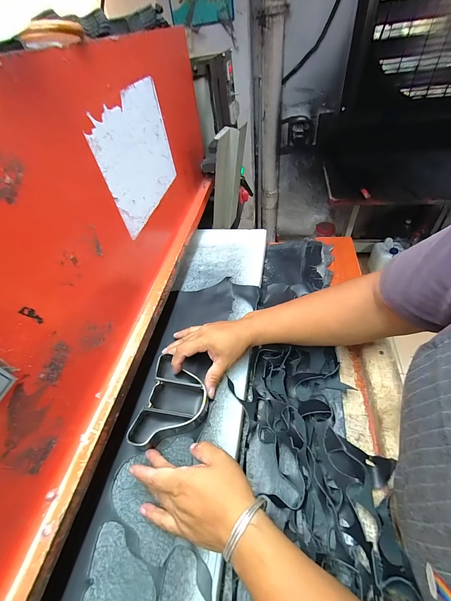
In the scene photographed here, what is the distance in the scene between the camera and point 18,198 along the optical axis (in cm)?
23.0

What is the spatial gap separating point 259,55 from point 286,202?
890mm

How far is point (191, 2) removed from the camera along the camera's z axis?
1.023 m

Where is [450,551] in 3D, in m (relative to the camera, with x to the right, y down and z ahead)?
(0.135, 0.151, 0.157)

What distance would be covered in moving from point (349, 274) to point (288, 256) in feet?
0.498

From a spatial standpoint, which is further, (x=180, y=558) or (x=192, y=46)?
(x=192, y=46)

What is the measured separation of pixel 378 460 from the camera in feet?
1.102

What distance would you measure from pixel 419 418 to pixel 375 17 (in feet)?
6.302

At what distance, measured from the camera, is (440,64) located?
1.269 metres

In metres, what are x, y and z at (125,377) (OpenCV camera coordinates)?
(-0.141, 0.108, 0.368)

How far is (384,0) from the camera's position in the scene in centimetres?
117.4

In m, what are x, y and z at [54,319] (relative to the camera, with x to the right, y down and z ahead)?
(-0.180, 0.019, 0.273)

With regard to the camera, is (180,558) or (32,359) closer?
(32,359)

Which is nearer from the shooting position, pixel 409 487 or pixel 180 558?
pixel 409 487

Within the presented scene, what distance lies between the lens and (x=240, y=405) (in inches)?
15.47

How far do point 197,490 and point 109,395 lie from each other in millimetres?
163

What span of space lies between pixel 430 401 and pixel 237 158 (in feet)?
2.447

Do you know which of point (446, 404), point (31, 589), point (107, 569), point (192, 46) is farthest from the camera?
point (192, 46)

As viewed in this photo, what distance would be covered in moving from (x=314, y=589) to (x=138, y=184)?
0.521 meters

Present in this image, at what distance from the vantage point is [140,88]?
41.2cm

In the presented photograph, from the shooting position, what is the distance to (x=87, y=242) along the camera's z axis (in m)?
0.313

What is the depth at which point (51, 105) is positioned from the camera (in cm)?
25.5

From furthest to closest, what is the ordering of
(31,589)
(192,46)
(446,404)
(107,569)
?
(192,46), (107,569), (31,589), (446,404)
